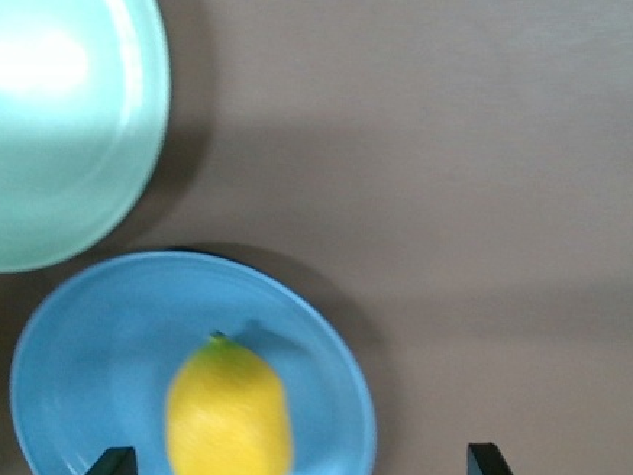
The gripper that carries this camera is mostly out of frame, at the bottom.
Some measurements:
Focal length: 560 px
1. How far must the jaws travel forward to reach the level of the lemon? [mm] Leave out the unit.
97
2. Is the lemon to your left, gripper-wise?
Yes.
